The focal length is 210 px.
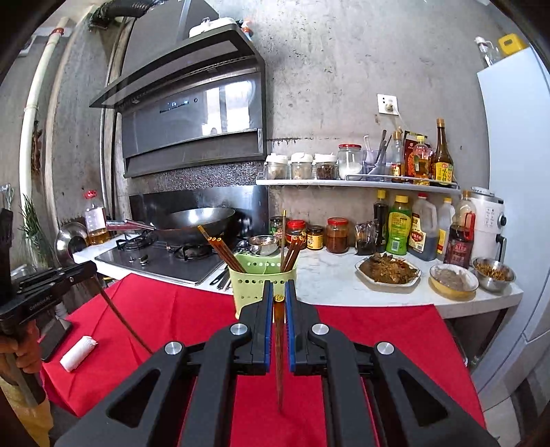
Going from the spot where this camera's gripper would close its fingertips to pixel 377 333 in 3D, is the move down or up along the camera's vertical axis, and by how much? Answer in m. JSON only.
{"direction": "down", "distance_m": 0.175}

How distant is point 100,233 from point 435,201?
72.96 inches

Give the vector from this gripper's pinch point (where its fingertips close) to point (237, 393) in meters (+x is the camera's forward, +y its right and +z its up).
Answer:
(0.142, -0.067, -0.223)

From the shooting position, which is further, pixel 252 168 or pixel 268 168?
pixel 252 168

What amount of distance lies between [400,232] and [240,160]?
2.404 ft

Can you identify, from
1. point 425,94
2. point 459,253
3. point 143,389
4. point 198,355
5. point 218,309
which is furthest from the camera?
point 425,94

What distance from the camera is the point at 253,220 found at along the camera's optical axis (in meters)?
0.965

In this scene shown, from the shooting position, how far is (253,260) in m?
0.502

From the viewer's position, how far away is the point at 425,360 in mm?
281

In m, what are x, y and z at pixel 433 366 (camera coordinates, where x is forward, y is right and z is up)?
(0.260, 0.297, -0.249)

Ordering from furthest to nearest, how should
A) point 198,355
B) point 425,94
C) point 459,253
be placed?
point 425,94 > point 459,253 > point 198,355

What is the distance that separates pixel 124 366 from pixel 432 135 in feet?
4.085

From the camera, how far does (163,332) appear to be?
399 mm

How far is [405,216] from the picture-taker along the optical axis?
0.725 meters

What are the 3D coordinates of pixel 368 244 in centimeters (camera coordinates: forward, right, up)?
(79.0, 36.2, -3.9)

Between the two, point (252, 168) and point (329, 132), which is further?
point (252, 168)

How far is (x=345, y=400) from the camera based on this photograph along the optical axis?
0.141ft

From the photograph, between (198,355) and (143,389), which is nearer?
(143,389)

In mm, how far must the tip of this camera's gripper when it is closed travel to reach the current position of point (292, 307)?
35

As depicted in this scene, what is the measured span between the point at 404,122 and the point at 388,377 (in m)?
0.943

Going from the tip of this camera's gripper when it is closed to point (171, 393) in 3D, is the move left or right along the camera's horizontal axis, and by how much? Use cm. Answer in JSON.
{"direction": "left", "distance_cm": 3.3}

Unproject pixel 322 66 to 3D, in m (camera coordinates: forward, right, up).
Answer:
(0.676, 0.190, 0.716)

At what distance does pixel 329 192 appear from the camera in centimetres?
84.7

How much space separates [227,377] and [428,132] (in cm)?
100.8

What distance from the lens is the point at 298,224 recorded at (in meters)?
0.865

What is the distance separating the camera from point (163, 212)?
1.085 meters

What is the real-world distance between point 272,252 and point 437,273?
611 mm
